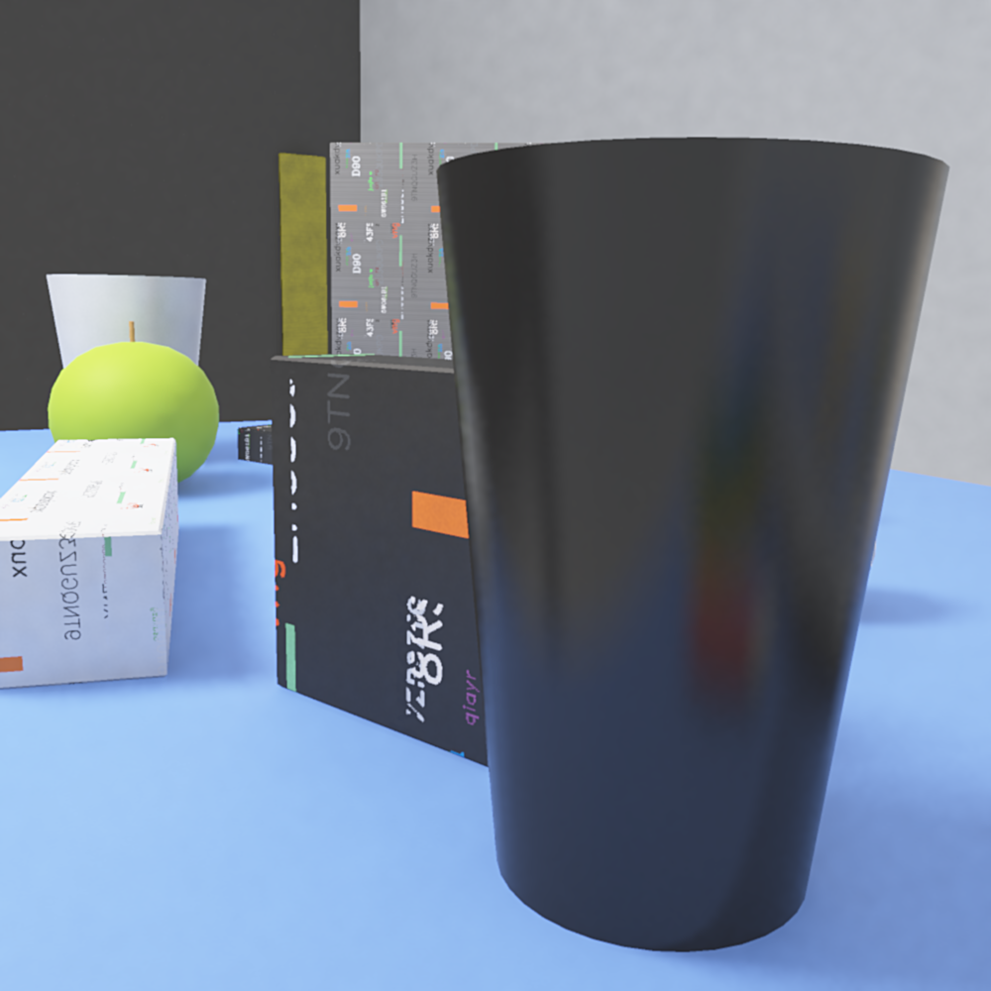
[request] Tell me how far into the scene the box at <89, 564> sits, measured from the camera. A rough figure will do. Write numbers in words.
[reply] twenty-five centimetres
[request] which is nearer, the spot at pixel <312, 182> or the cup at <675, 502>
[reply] the cup at <675, 502>
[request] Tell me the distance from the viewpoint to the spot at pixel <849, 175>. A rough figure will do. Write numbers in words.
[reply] thirteen centimetres
